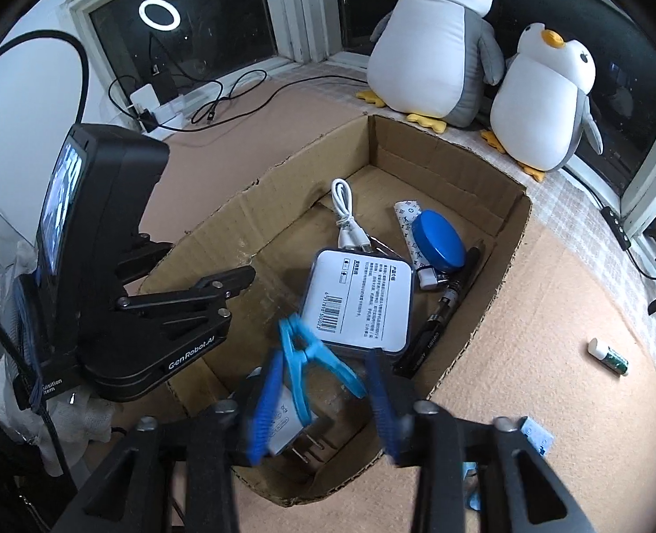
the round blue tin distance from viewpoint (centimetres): 17.8
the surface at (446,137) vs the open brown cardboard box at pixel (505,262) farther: surface at (446,137)
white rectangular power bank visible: Yes.
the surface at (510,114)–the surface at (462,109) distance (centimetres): 7.2
